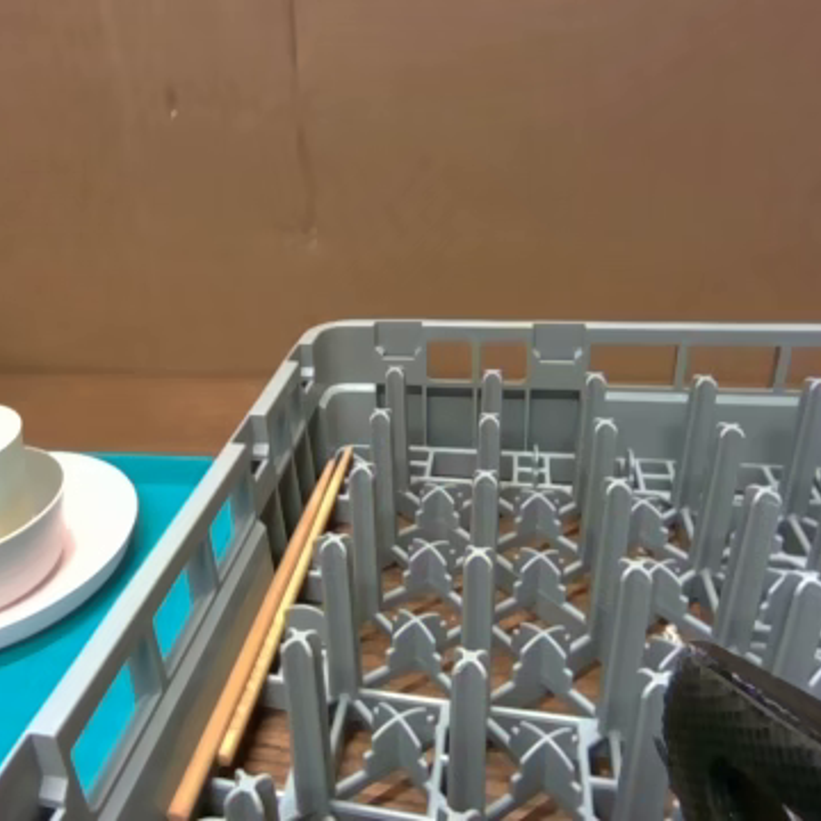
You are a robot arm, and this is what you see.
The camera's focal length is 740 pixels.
Q1. What side-to-side motion aligns the claw with the dish rack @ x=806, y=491? A rough figure will do.
A1. right: 254 millimetres

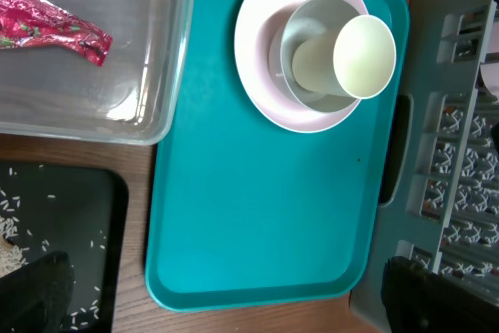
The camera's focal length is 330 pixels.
Q2. What side-to-side motion aligns the claw with the red wrapper? A rough figure will do.
A2. left: 170 millimetres

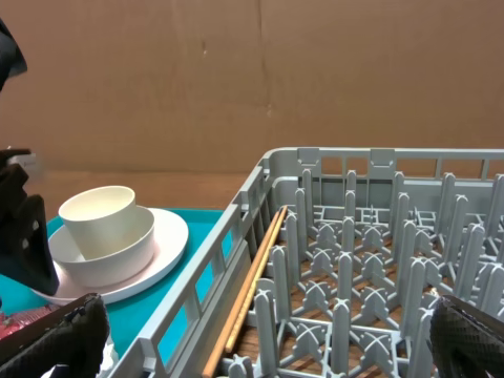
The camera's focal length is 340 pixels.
Q3. What side-to-side motion aligns the claw with the red wrapper? A rough figure will do.
A3. left: 242 millimetres

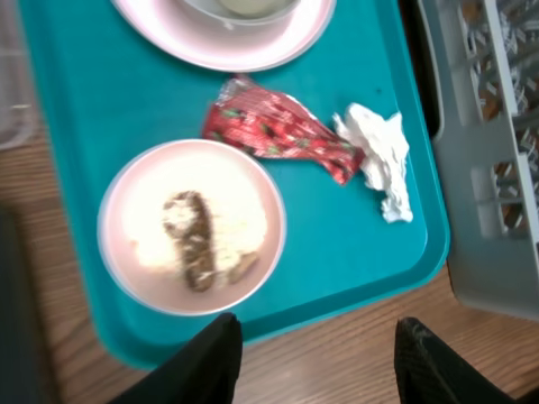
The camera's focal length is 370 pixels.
Q4. What side-to-side motion aligns the claw with the napkin @ x=375, y=134? A rough figure will do.
A4. right: 45 millimetres

